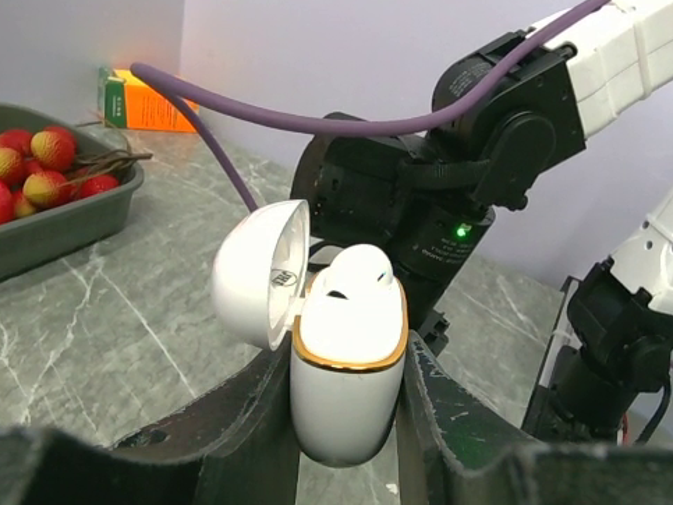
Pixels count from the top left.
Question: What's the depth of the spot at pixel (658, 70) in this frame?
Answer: About 29.1 cm

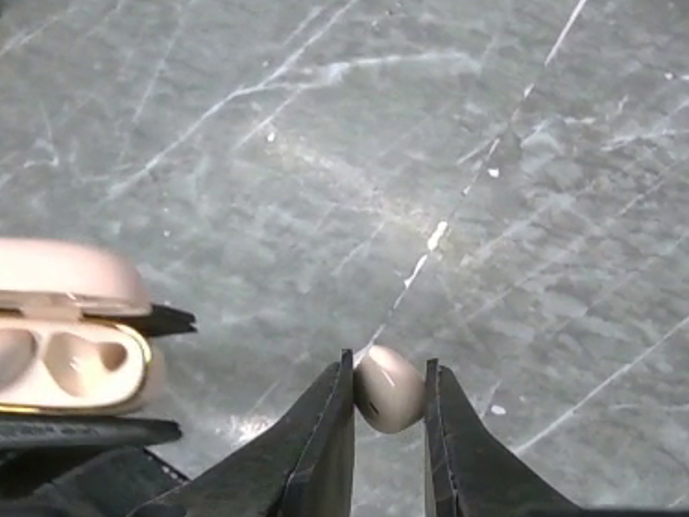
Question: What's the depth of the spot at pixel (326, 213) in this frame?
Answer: About 45.5 cm

